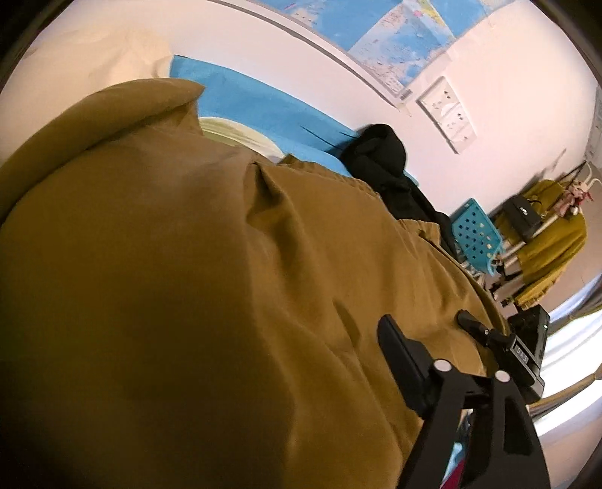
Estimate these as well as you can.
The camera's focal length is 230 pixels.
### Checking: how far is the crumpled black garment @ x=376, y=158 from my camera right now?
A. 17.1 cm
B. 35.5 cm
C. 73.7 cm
B. 35.5 cm

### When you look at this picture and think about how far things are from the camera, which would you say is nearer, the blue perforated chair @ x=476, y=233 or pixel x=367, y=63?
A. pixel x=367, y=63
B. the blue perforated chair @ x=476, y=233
A. pixel x=367, y=63

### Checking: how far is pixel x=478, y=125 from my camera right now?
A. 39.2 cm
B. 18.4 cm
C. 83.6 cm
A. 39.2 cm

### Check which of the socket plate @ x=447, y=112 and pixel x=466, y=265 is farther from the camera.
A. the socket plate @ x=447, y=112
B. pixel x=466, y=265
B. pixel x=466, y=265

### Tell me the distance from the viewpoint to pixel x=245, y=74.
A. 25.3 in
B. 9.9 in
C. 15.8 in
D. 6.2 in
B. 9.9 in

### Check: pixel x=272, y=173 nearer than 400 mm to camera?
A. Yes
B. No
A. Yes

